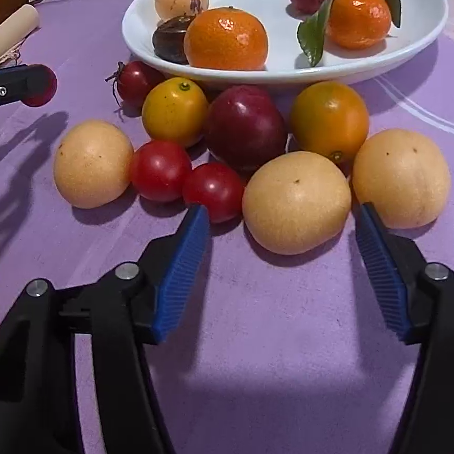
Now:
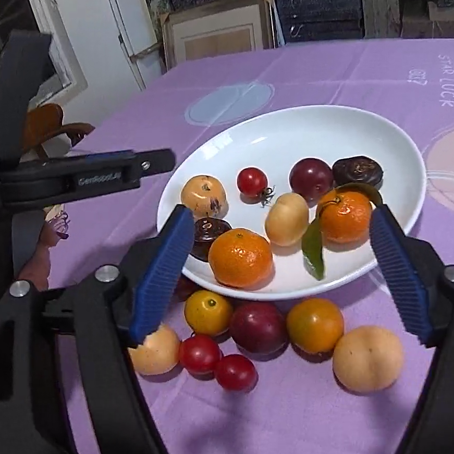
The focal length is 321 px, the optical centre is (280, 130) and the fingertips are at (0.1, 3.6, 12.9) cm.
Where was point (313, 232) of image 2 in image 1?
[317, 23]
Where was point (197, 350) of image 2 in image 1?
[158, 158]
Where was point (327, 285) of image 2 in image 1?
[345, 67]
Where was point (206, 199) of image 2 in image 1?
out of view
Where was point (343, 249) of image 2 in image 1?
[354, 56]
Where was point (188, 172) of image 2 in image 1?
out of view
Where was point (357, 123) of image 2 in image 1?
out of view
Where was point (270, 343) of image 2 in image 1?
[266, 143]
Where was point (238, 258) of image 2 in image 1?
[226, 31]
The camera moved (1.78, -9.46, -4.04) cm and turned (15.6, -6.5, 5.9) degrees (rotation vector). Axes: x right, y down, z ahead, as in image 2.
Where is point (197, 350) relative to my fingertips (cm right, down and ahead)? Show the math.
Same point in image 1: (158, 158)
Lens distortion: too large to triangulate
Depth ≈ 17.3 cm
Right of the camera ≈ -5.6 cm
Down from the camera ≈ 14.8 cm
Offset = (right, down, depth) − fingertips = (-5.6, 14.8, 17.3) − (0.1, 3.6, 12.9) = (-5.7, 11.2, 4.4) cm
Would the fingertips close on that exact spot? no
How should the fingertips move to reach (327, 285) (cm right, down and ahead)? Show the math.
Same point in image 1: (345, 67)
Lens distortion: too large to triangulate
Depth ≈ 18.9 cm
Right of the camera ≈ 3.0 cm
Down from the camera ≈ 10.0 cm
Offset = (right, down, depth) − fingertips = (3.0, 10.0, 18.9) − (0.1, 3.6, 12.9) = (2.9, 6.4, 6.0) cm
Would the fingertips close on that exact spot? no
